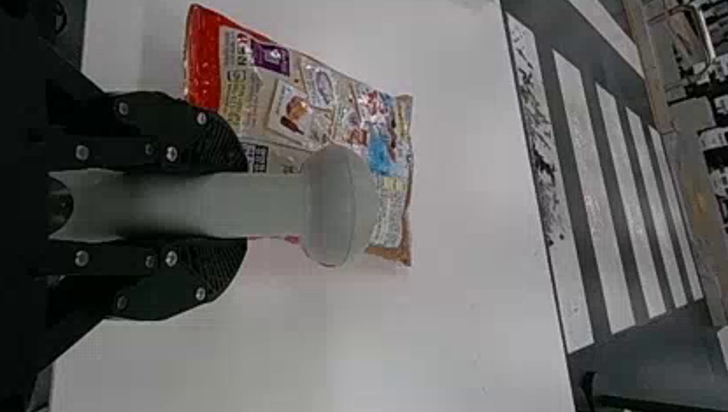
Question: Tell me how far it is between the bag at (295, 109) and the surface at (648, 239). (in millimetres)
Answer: Around 4533 mm

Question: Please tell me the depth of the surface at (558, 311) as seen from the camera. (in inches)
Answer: Around 86.7 in

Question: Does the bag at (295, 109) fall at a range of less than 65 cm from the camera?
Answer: Yep

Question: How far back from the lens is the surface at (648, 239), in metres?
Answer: Around 3.745 m

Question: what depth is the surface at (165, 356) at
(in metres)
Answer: Around 0.236 m

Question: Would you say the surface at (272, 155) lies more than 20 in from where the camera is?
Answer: Nope

